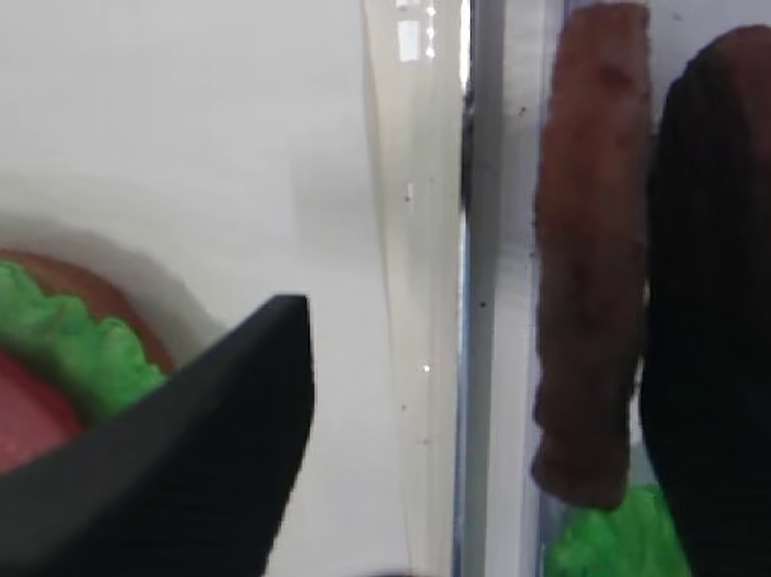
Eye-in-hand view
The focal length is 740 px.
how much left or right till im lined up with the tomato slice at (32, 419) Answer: left: 10.4 cm
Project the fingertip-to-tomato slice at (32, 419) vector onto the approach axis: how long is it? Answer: 3.8 cm
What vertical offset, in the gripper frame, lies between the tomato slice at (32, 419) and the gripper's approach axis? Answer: down: 4.6 cm
